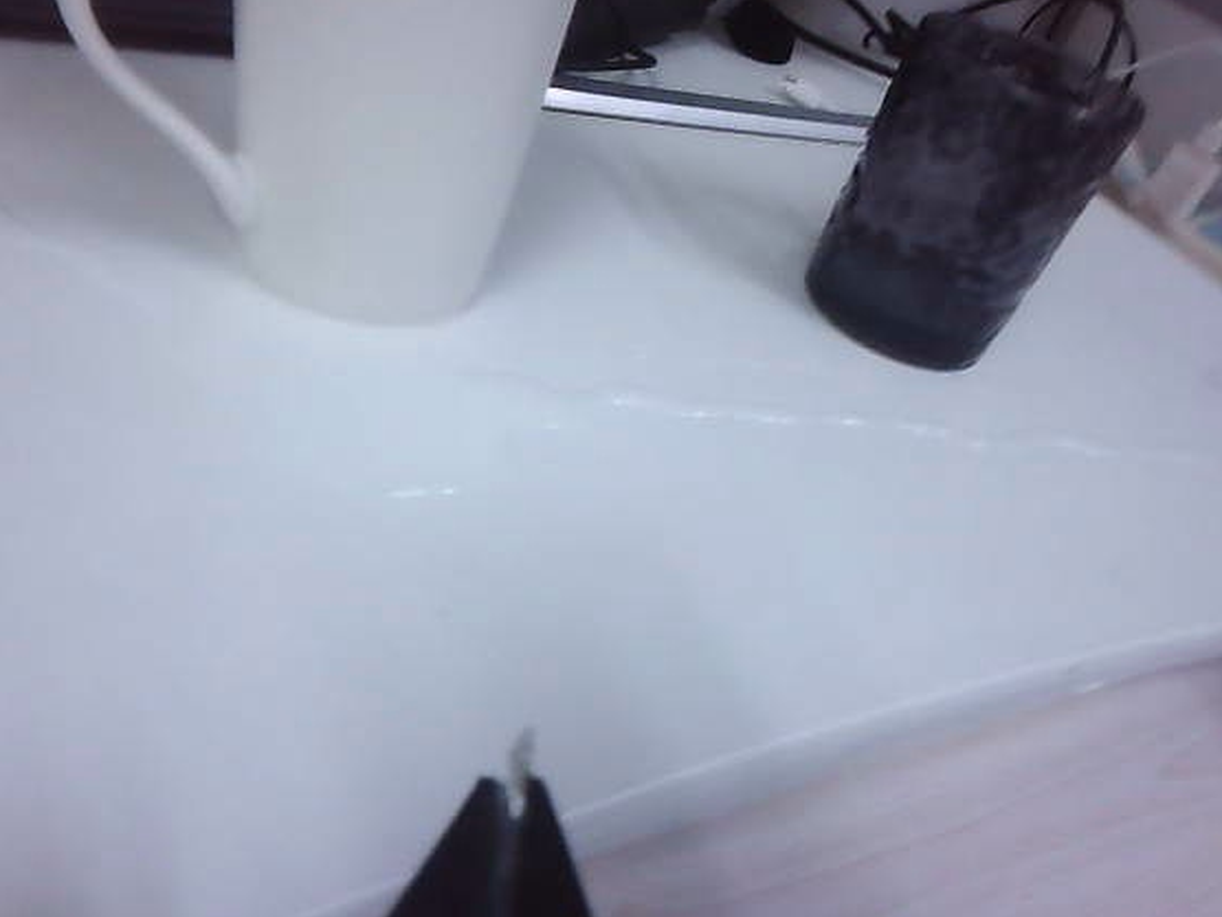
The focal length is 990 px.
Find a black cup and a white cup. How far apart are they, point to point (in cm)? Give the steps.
Black cup: at (996, 135), depth ≈ 29.6 cm
White cup: at (401, 5), depth ≈ 21.7 cm
Offset in the image plane ≈ 15.9 cm
Depth offset = 29.6 − 21.7 = 7.9 cm
Distance = √(offset in the image plane² + depth offset²) = √(15.9² + 7.9²) = 17.8 cm
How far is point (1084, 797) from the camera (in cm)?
28.6
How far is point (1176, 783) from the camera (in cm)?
30.1
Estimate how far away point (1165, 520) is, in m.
0.327
